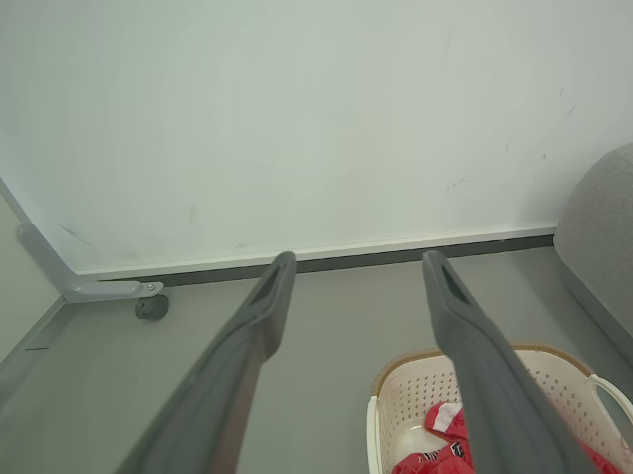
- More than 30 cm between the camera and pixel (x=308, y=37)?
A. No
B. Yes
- B
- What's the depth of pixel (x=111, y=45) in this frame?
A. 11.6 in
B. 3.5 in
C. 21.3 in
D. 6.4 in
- C
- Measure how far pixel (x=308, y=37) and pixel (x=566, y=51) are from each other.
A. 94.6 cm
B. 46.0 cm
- B
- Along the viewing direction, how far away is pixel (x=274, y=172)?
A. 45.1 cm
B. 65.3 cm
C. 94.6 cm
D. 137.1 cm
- B
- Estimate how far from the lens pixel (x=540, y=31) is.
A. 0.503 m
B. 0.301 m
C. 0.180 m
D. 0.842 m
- A
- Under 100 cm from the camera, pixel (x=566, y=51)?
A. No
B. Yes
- B
